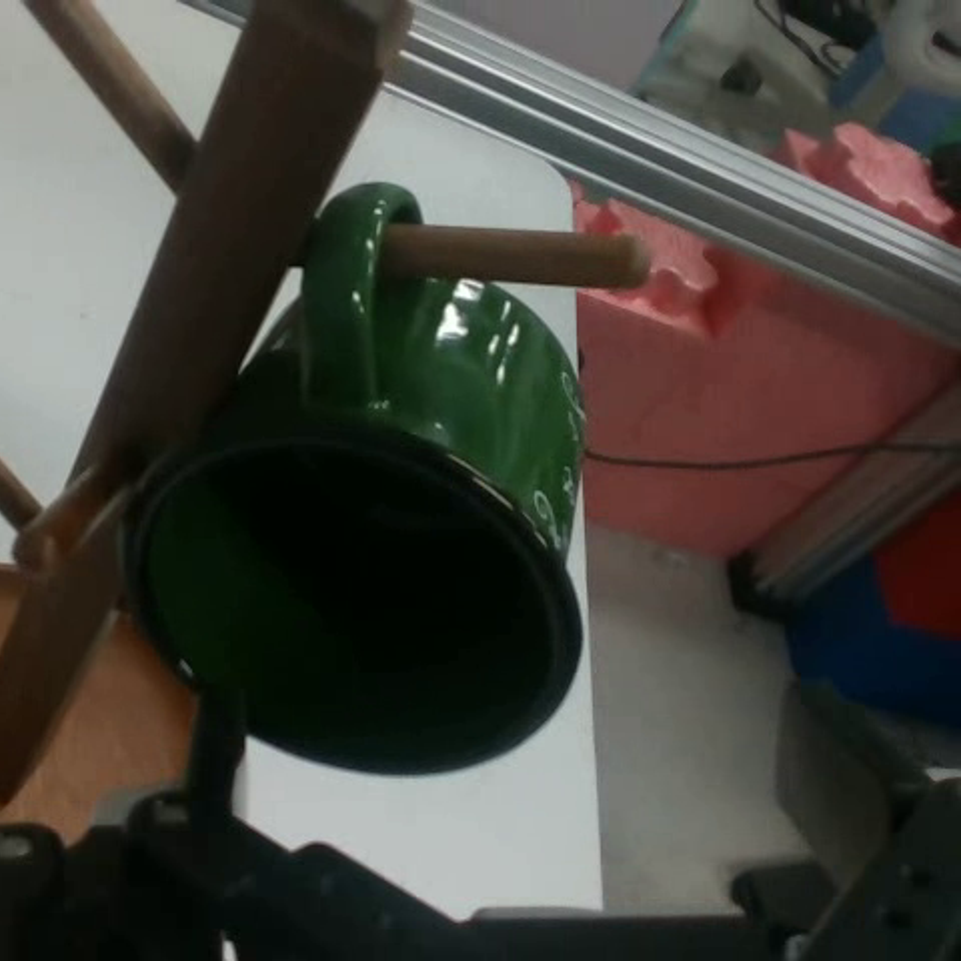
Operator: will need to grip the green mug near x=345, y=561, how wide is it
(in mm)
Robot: 79 millimetres
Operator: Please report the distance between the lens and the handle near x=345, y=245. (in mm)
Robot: 209 millimetres
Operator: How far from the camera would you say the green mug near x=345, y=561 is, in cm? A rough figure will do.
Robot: 29 centimetres
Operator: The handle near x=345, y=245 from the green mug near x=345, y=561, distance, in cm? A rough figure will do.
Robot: 10 centimetres
